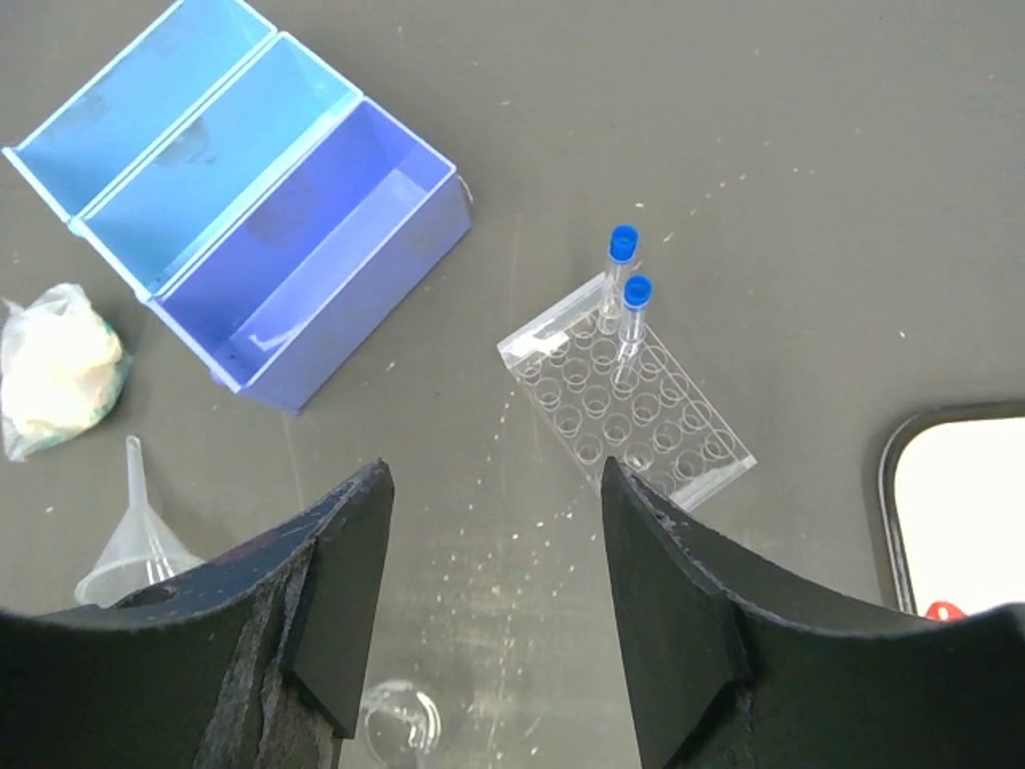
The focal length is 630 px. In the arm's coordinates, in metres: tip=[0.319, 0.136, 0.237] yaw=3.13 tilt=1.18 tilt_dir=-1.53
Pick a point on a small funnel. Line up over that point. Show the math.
Small funnel: pixel (144, 553)
Spot straight below the gripper: (553, 538)
Error right in the picture ≈ -0.220 m
Error up in the picture ≈ -0.010 m
Picture right, in the arm's axes = (cos(yaw), sin(yaw)) = (cos(3.13), sin(3.13)) = (-1.000, 0.012)
Picture up, in the arm's axes = (-sin(yaw), cos(yaw)) = (-0.012, -1.000)
Move = error right · picture right + error up · picture up = -0.220 · (-1.000, 0.012) + (-0.010) · (-0.012, -1.000) = (0.220, 0.007) m
New position = tip + move = (0.319, 0.136) + (0.220, 0.007) = (0.539, 0.143) m
Distance to move = √(0.220² + 0.007²) = 0.220 m
Lined up before the move (within 0.02 m)? 0.220 ≥ 0.02, so no
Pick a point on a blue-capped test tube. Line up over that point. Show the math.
Blue-capped test tube: pixel (625, 239)
Spot straight below the gripper: (553, 538)
Error right in the picture ≈ 0.042 m
Error up in the picture ≈ 0.131 m
Picture right, in the arm's axes = (cos(yaw), sin(yaw)) = (cos(3.13), sin(3.13)) = (-1.000, 0.012)
Picture up, in the arm's axes = (-sin(yaw), cos(yaw)) = (-0.012, -1.000)
Move = error right · picture right + error up · picture up = 0.042 · (-1.000, 0.012) + 0.131 · (-0.012, -1.000) = (-0.044, -0.130) m
New position = tip + move = (0.319, 0.136) + (-0.044, -0.130) = (0.275, 0.006) m
Distance to move = √((-0.044)² + (-0.130)²) = 0.137 m
Lined up before the move (within 0.02 m)? 0.137 ≥ 0.02, so no
